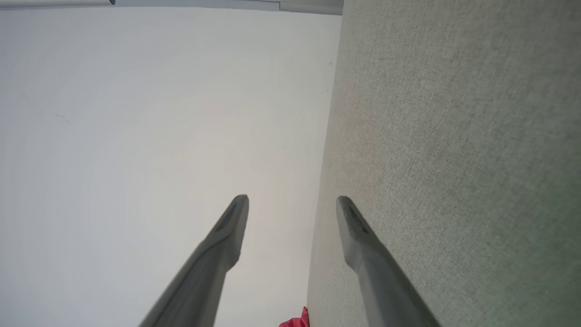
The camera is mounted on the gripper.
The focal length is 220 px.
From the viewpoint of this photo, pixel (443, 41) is 13.5 cm away.
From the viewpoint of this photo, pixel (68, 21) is 44.1 cm away.
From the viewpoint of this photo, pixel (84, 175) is 58.3 cm away.
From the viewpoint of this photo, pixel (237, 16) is 48.9 cm away.
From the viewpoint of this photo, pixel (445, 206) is 13.7 cm away.
